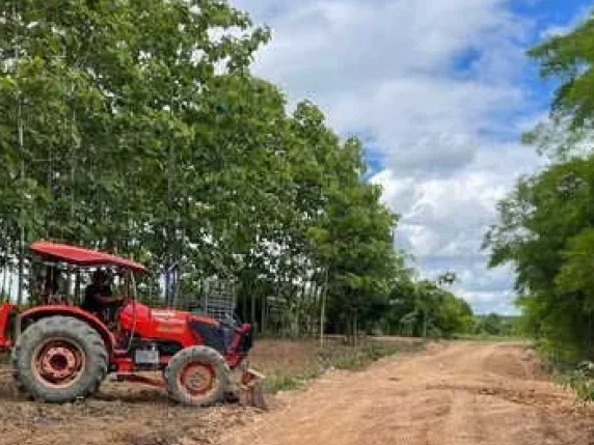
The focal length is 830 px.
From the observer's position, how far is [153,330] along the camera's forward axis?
11.2 metres

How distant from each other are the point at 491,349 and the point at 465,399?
3036 centimetres

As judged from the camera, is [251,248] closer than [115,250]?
No

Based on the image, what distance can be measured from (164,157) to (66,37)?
3.59 meters

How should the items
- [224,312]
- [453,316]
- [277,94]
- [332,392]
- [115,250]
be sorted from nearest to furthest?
[224,312]
[332,392]
[115,250]
[277,94]
[453,316]

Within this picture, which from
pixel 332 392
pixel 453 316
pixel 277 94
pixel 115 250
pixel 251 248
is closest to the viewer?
pixel 332 392

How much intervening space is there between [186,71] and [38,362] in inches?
350

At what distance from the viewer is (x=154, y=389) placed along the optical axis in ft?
40.8

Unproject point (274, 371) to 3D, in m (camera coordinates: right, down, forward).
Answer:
(-0.51, 3.40, 18.69)

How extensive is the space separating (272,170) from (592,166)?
14034 millimetres

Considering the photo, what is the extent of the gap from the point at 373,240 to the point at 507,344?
81.0ft

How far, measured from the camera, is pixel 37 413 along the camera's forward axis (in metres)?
9.52

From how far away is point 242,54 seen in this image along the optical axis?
725 inches

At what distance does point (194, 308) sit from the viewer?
13.1m

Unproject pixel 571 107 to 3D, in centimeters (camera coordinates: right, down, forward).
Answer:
(315, -131, 975)

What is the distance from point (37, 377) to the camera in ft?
33.9

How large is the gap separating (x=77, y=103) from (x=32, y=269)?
9.67 ft

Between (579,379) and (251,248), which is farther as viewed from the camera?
(251,248)

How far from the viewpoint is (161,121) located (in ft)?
50.8

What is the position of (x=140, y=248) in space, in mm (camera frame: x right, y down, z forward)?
(-3381, 565, 17879)

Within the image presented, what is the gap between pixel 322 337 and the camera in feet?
104

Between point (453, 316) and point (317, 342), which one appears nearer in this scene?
point (317, 342)

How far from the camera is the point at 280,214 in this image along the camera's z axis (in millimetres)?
24838
